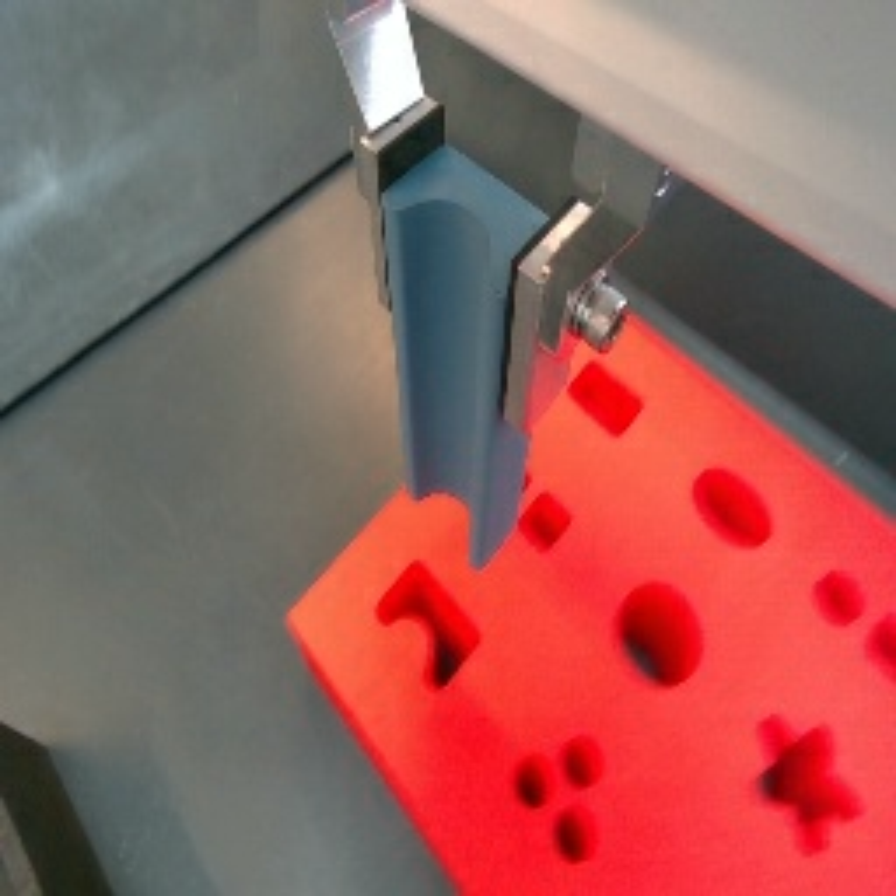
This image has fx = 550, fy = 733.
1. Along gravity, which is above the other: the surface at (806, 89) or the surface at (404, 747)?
the surface at (806, 89)
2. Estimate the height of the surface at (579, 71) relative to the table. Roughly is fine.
24 cm
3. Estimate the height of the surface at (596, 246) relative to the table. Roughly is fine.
21 cm
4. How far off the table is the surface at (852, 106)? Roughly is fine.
25 cm
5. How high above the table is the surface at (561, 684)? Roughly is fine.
5 cm
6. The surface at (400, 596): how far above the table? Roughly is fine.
4 cm
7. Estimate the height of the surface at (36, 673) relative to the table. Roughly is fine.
0 cm
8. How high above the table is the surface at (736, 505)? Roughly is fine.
4 cm
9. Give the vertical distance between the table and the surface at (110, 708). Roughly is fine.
0 cm
